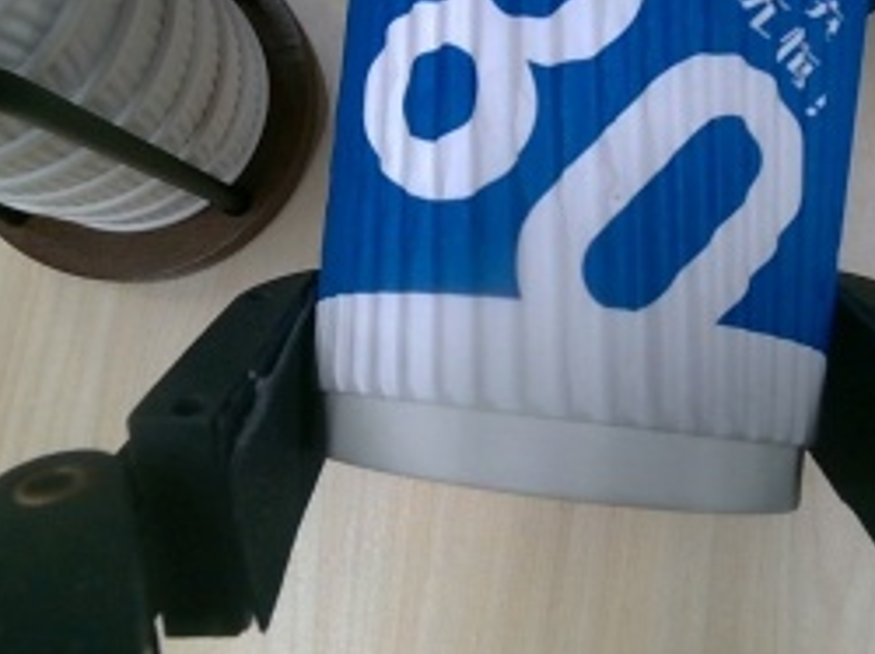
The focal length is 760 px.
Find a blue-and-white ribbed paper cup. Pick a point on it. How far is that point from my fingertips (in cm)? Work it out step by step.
Where the fingertips would meet: pixel (559, 323), depth ≈ 11.4 cm
Blue-and-white ribbed paper cup: pixel (610, 1), depth ≈ 6.6 cm
Ahead = object depth - fingertip depth = 6.6 - 11.4 = -4.8 cm
Right of the fingertips ≈ 0.1 cm
Down from the fingertips ≈ -3.1 cm
Straight-line distance = √(ahead² + right² + down²) = √((-4.8)² + 0.1² + (-3.1)²) = 5.7 cm
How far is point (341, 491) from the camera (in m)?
0.219
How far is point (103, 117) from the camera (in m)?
0.147
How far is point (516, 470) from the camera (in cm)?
6.7
